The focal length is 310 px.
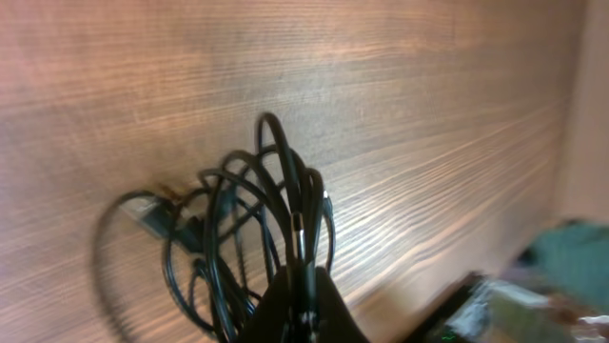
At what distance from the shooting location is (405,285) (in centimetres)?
37.7

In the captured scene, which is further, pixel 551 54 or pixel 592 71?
pixel 592 71

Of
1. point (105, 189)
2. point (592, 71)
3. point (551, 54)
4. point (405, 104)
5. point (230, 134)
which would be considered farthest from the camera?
point (592, 71)

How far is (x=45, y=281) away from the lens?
162 millimetres

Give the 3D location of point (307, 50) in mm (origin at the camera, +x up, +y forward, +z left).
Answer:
(91, 231, -2)

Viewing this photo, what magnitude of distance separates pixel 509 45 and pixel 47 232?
533mm

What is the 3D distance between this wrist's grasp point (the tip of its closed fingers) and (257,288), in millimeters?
164

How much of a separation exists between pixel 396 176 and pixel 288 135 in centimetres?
14.3

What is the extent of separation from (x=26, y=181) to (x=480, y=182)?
48.8cm

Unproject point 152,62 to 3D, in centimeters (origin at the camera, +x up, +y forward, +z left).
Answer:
(6.2, 17.2, 8.6)

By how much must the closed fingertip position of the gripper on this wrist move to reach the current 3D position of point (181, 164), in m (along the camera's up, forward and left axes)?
(0.039, 0.097, 0.076)

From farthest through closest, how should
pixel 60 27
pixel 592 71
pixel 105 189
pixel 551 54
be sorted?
1. pixel 592 71
2. pixel 551 54
3. pixel 105 189
4. pixel 60 27

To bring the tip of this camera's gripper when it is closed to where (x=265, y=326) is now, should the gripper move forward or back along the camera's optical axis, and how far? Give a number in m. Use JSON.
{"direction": "back", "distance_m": 0.036}

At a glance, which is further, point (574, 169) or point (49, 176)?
point (574, 169)

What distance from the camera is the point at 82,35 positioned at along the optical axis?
152mm

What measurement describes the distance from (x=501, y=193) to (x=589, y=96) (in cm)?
34.2

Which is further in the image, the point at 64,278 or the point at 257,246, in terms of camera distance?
the point at 257,246

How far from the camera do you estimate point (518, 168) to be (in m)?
0.52

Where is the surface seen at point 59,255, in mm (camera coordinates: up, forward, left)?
(-45, 163, 131)

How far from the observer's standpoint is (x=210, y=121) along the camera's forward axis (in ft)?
0.65

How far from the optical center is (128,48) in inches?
6.48

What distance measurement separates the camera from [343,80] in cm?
25.7

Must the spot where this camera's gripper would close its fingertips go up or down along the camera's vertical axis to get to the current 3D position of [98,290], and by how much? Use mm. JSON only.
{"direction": "down", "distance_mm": 35}

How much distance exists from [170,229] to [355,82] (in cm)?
18.5

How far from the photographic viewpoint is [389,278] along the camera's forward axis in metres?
0.35

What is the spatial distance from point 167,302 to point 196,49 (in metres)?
0.16

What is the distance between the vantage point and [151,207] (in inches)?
7.29
